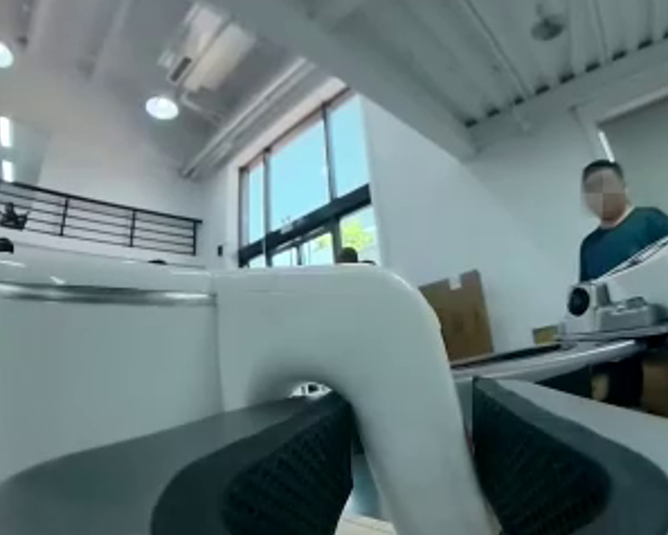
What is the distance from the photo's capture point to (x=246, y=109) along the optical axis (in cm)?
488.0

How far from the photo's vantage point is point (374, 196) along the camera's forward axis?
3.723 m

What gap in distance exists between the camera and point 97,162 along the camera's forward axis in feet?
17.417

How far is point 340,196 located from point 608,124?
3164 mm

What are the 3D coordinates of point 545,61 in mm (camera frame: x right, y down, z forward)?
(1602, -1590, 2004)

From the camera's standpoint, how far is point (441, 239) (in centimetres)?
311.9

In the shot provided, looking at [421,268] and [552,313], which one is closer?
[552,313]

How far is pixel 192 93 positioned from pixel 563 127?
5.451 m

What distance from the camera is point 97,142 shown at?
528.3cm

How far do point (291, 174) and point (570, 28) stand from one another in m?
4.211

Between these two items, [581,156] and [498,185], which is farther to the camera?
[498,185]

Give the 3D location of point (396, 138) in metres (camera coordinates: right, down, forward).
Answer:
(0.675, -1.440, 3.552)

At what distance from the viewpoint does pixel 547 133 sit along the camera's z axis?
2.437 meters

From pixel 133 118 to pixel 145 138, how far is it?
428 mm

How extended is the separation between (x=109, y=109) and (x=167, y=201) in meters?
1.981

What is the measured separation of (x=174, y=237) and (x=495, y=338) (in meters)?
5.695

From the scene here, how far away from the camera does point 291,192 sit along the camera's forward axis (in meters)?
5.125

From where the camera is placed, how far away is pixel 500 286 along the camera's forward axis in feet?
8.898

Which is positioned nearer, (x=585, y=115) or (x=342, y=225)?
(x=585, y=115)

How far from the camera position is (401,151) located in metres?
3.501

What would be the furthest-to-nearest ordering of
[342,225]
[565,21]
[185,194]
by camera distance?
[185,194] → [342,225] → [565,21]

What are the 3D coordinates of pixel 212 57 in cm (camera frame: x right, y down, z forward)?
(-190.0, -300.4, 441.9)

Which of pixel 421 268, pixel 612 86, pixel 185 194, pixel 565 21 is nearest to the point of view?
pixel 565 21
